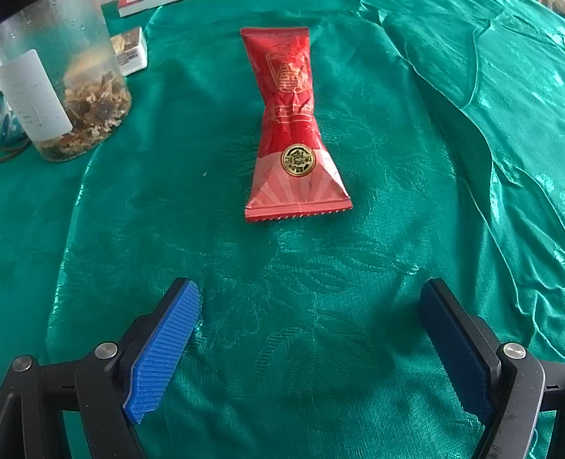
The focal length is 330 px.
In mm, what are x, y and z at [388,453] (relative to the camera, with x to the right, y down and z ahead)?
(32, 74, 84)

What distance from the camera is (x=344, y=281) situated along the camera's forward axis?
0.121m

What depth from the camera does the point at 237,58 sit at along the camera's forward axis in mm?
221

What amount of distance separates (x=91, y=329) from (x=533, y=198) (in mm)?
215

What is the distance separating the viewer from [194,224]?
14.1 cm

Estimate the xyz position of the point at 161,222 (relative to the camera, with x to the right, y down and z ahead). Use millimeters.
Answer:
(-56, -2, 143)

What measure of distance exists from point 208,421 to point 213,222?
0.082 m

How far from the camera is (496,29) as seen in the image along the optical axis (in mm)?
257

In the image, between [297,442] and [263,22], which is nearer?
[297,442]

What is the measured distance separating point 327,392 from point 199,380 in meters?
0.044

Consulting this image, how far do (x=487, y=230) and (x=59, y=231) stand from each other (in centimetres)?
21.1

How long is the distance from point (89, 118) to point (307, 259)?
0.157m

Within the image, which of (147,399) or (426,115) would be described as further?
(426,115)

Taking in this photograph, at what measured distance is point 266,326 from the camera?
11.4 centimetres

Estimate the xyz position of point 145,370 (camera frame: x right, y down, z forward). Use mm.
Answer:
(-35, 36, 72)

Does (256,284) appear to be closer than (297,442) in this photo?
No

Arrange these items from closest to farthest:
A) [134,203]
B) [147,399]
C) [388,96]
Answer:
[147,399] < [134,203] < [388,96]

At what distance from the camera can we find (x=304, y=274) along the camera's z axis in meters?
0.124

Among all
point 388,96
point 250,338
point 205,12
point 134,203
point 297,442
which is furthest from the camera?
point 205,12

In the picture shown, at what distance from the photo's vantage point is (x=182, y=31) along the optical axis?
266 millimetres

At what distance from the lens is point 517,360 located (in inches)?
2.38

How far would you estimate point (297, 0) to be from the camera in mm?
296

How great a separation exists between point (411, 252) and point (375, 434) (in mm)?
72
